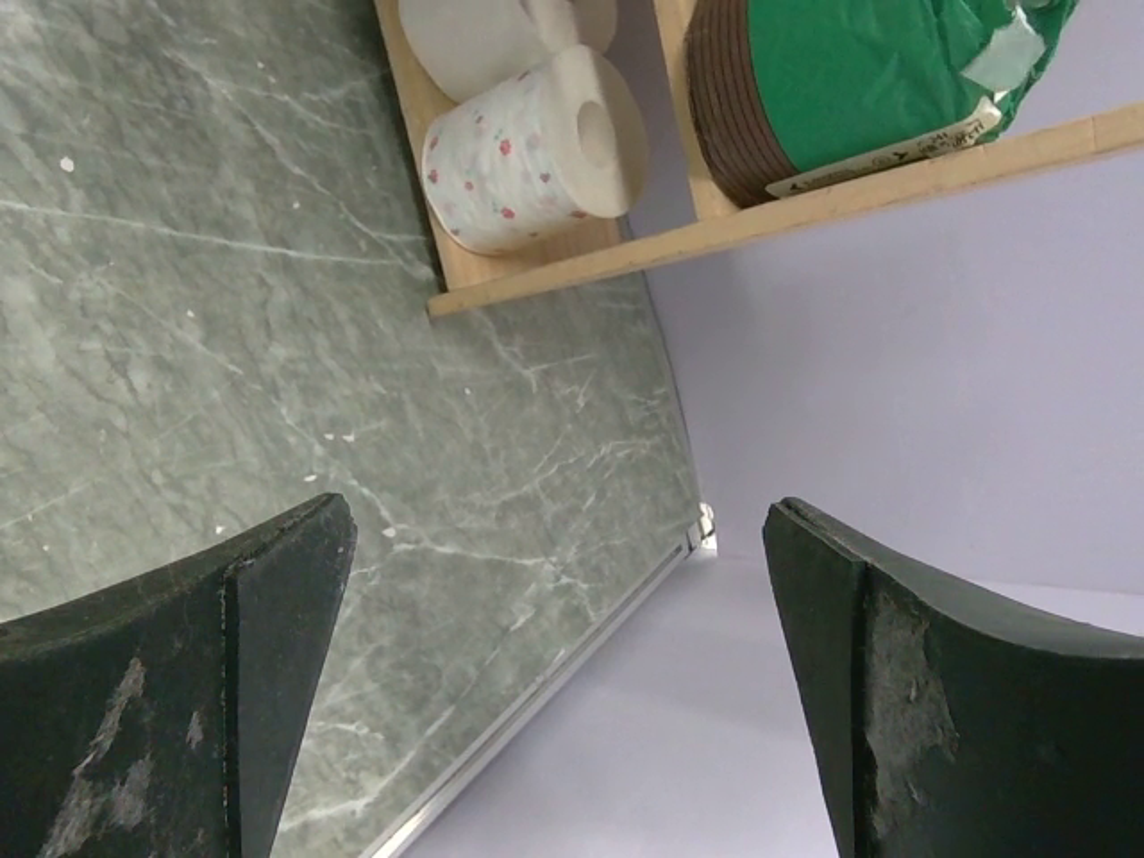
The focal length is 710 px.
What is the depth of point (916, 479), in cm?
69.2
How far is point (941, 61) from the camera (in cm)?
27.1
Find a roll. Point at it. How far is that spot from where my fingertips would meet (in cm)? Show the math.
Where the fingertips would meet: pixel (570, 503), depth ≈ 14.9 cm
Roll: pixel (538, 156), depth ≈ 41.8 cm
Ahead = object depth - fingertip depth = 41.8 - 14.9 = 26.9 cm
Right of the fingertips ≈ -2.5 cm
Down from the fingertips ≈ -17.6 cm
Straight-line distance = √(ahead² + right² + down²) = √(26.9² + (-2.5)² + (-17.6)²) = 32.2 cm
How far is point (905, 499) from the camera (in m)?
0.705
